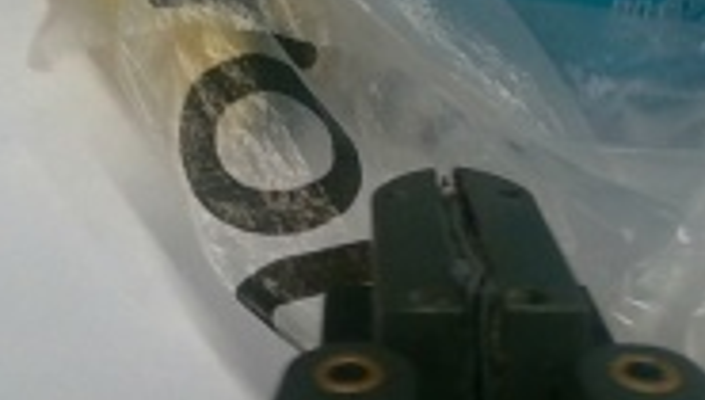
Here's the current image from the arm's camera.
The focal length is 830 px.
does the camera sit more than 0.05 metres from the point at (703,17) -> yes
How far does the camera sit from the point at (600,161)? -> about 12 centimetres
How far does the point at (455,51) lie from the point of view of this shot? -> about 12 centimetres
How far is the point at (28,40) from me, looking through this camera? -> about 18 centimetres
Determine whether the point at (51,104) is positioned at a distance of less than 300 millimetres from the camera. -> yes
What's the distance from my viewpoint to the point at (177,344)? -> about 13 centimetres
